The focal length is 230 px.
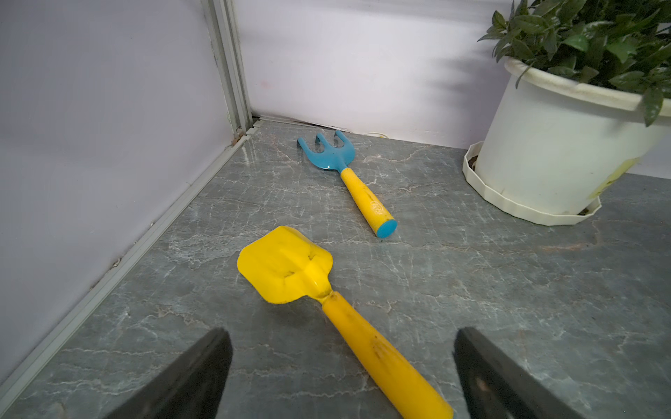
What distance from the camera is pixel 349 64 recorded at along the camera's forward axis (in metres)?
0.384

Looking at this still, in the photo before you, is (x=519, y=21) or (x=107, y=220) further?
(x=107, y=220)

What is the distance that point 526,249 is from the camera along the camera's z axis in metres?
0.259

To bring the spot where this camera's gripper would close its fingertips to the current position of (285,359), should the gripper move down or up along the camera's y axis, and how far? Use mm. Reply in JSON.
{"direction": "down", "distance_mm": 56}

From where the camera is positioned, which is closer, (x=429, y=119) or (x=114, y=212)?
(x=114, y=212)

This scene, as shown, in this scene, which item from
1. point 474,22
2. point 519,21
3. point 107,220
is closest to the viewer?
point 519,21

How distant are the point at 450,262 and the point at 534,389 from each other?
0.620 feet

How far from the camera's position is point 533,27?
0.212 metres

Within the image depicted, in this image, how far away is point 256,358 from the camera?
0.173m

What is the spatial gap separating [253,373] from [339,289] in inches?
3.43

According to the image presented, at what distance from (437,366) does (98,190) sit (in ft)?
1.164

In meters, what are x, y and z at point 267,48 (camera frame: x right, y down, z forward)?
(-0.118, -0.245, 0.390)

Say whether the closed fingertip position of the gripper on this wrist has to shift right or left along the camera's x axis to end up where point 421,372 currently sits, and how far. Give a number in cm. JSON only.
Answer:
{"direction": "right", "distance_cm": 6.1}

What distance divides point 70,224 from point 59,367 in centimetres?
12.5

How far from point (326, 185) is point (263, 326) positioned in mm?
178

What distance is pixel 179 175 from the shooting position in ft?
1.122

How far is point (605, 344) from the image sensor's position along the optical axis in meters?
0.194

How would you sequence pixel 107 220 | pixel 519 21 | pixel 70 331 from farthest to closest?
1. pixel 107 220
2. pixel 519 21
3. pixel 70 331

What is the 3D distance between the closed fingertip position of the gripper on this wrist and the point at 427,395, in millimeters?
93

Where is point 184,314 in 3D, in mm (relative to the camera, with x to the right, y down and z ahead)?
(-126, 83, 192)

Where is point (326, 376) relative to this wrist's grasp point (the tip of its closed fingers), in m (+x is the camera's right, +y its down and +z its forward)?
(-0.009, 0.064, 0.073)

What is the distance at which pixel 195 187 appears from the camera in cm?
29.8

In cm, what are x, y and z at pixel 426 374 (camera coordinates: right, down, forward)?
(6.4, 11.5, 17.2)

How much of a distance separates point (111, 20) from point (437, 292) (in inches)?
16.06

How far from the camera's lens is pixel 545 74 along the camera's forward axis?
21.3 centimetres

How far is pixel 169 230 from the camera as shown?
0.821 ft

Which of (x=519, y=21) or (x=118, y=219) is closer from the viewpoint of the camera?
(x=519, y=21)
